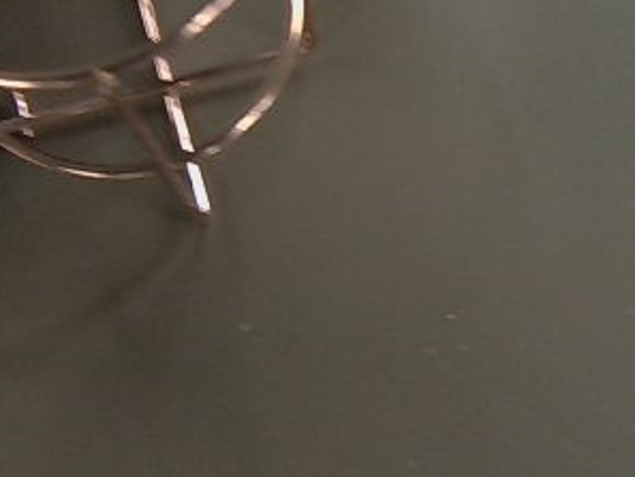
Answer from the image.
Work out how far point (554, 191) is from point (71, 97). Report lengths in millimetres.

154

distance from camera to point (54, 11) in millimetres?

331

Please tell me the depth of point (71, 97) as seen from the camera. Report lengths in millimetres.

323

